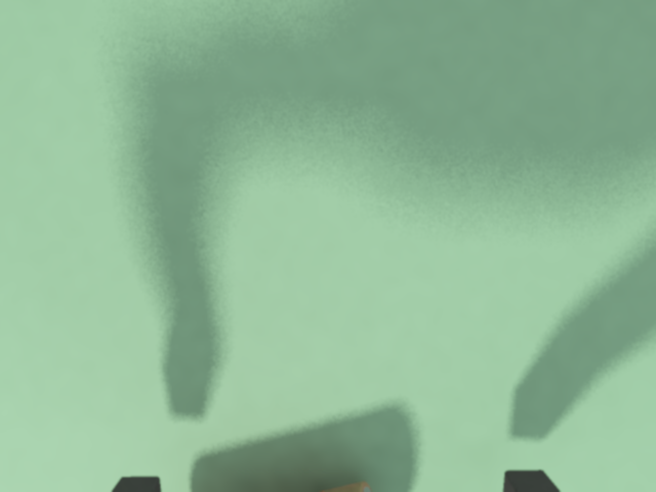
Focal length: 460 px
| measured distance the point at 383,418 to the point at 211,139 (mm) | 76 |
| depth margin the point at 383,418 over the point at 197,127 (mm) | 21 |
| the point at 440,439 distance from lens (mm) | 112 |
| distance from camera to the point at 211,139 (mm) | 90 |
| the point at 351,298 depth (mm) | 101 |
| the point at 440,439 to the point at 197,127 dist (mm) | 92 |
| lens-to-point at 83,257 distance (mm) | 99 |
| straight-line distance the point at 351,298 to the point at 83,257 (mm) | 60 |
